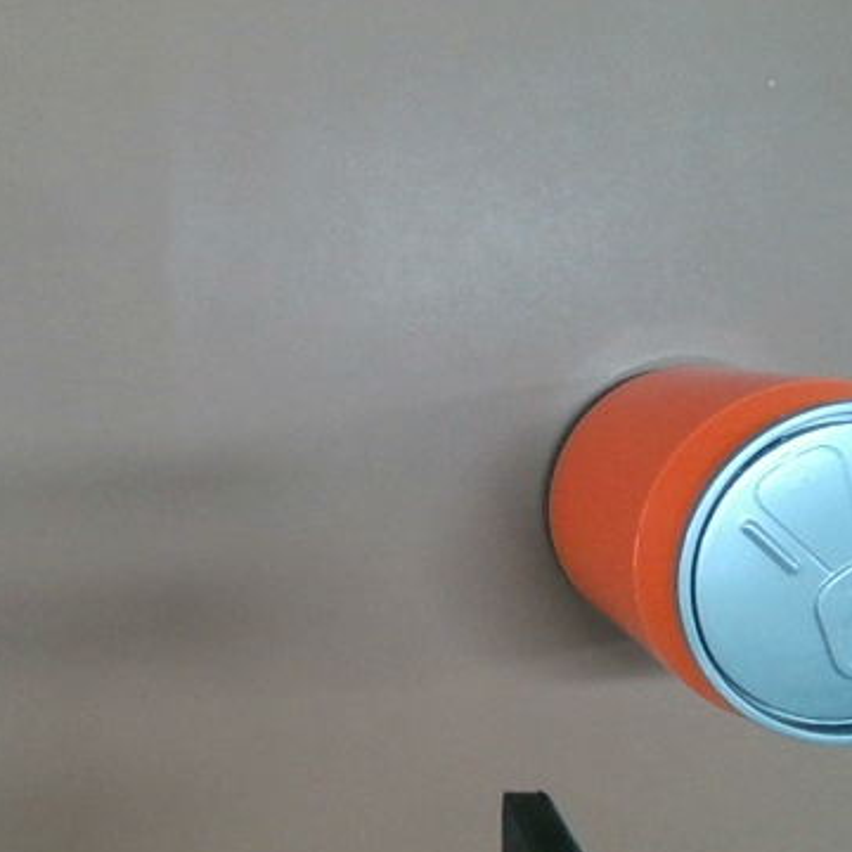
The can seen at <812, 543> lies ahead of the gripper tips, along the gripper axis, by 25.5 centimeters.
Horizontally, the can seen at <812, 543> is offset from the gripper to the right.
